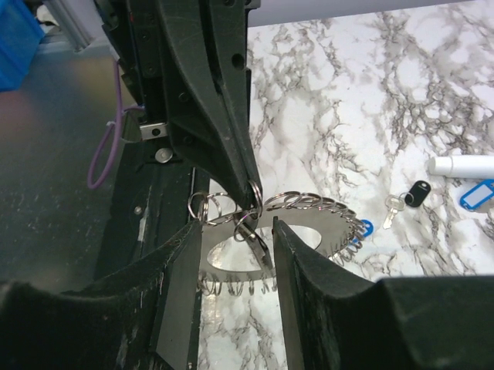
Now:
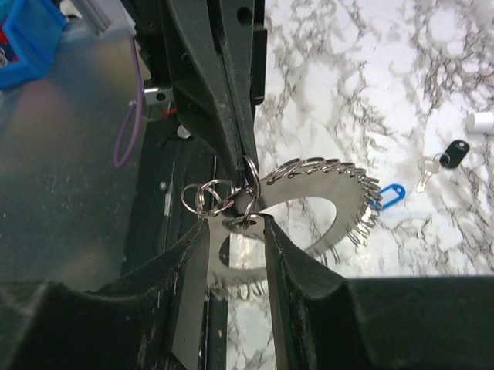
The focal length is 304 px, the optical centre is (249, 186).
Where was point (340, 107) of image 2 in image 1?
[315, 142]
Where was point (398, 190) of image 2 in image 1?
[367, 226]
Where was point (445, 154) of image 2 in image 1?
[409, 193]
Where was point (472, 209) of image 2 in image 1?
[432, 246]
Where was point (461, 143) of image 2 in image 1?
[424, 184]
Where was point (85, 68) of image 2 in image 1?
[62, 83]
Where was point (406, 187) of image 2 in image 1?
[374, 223]
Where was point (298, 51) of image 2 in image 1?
[277, 84]
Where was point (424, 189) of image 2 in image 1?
[391, 225]
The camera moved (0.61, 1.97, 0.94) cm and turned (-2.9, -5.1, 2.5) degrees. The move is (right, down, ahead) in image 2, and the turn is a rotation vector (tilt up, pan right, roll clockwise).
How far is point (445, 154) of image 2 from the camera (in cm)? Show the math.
In image 1: (409, 193)
Lens distortion: small
Without the rotation = (409, 193) rotated by (2.9, 5.1, -2.5) degrees = (445, 170)
Disparity in y = 170 - 154 = 16 px
Pixels from centre = 170 - 186 = -16 px
Depth = (focal length · move down - pixels from centre · move ahead) / disparity = (304 · 1.97 - (-16) · 0.94) / 16 = (598.88 - (-15.04)) / 16 = 613.92 / 16 = 38.4 cm
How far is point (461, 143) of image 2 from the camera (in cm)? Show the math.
In image 1: (424, 184)
Lens distortion: small
Without the rotation = (424, 184) rotated by (2.9, 5.1, -2.5) degrees = (462, 159)
Disparity in y = 159 - 143 = 16 px
Pixels from centre = 159 - 186 = -27 px
Depth = (focal length · move down - pixels from centre · move ahead) / disparity = (304 · 1.97 - (-27) · 0.94) / 16 = (598.88 - (-25.38)) / 16 = 624.26 / 16 = 39.0 cm
